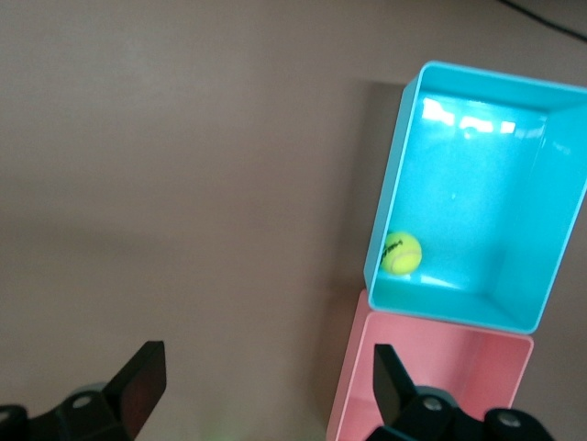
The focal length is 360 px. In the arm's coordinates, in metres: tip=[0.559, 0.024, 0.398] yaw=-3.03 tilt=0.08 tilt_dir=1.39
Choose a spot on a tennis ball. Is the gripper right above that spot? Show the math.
Tennis ball: at (402, 252)
Spot straight below the gripper: (292, 210)
Gap right in the picture ≈ 0.158 m
Gap up in the picture ≈ -0.053 m
Picture right, in the arm's axes = (cos(yaw), sin(yaw)) = (cos(-3.03), sin(-3.03)) = (-0.994, -0.111)
Picture up, in the arm's axes = (-sin(yaw), cos(yaw)) = (0.111, -0.994)
Move = gap right × picture right + gap up × picture up = 0.158 × (-0.994, -0.111) + (-0.053) × (0.111, -0.994) = (-0.163, 0.035) m
Goal = tip + move = (0.559, 0.024) + (-0.163, 0.035) = (0.396, 0.059) m
Distance to move = √((-0.163)² + 0.035²) = 0.167 m
Lined up (within 0.02 m)? 0.167 ≥ 0.02, so no
